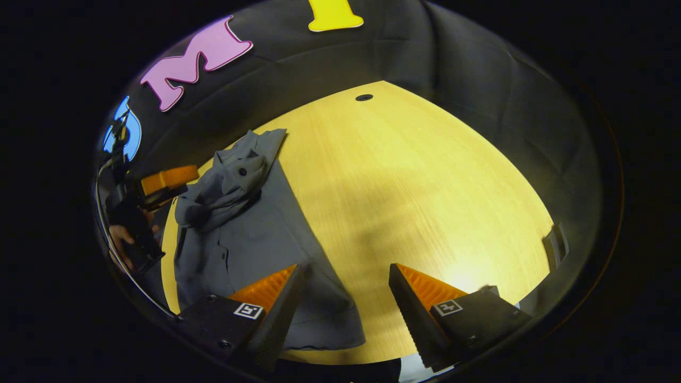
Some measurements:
Guess how far the bare table located at (426,186) is from the lens. Answer in centimetres. Answer: 21.1
Guess how far the point at (334,234) is from the lens. Answer in centimetres. Answer: 21.7
Guess how far the point at (259,246) is from the lens. Answer in centimetres. Answer: 23.6
Guess how far the point at (243,206) is from the lens. Answer in centimetres. Answer: 30.1
Guess how far the point at (427,176) is from the lens. Answer in centimetres. Answer: 22.0
